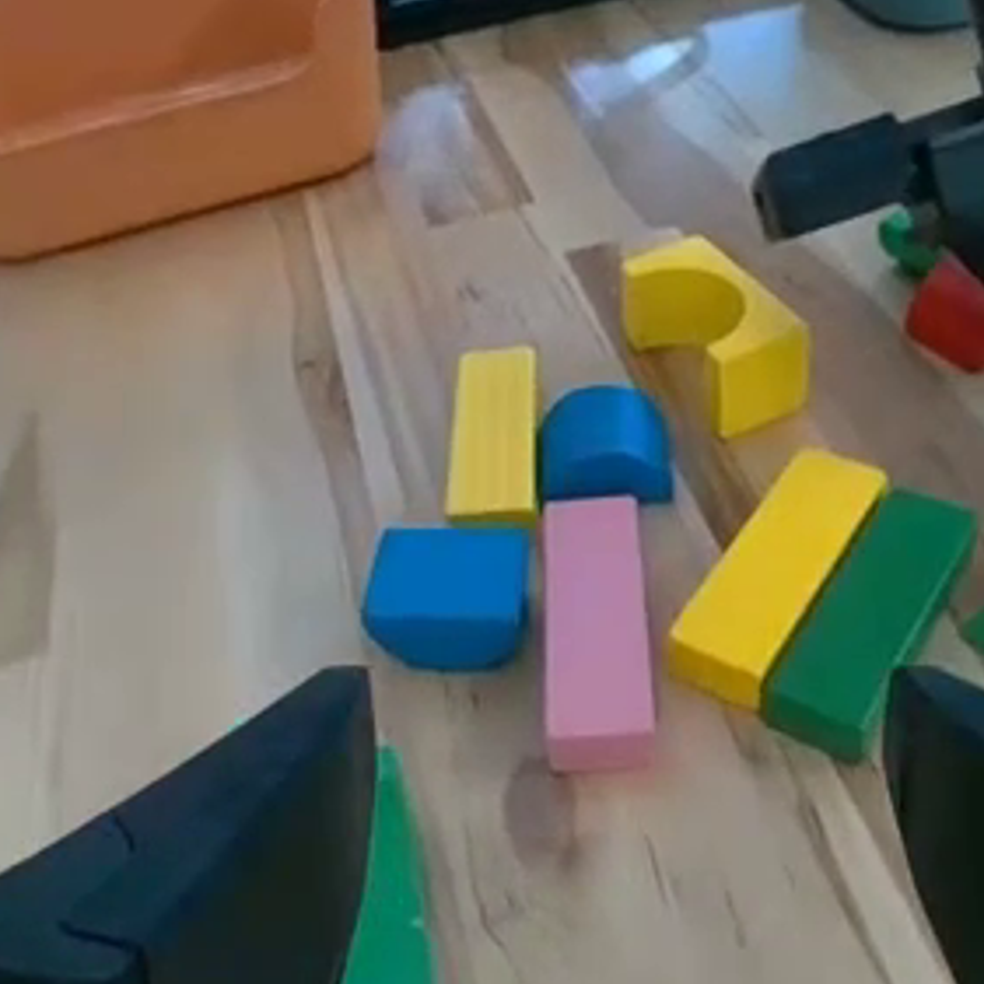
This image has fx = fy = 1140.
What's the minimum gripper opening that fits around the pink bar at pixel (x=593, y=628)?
About 25mm.

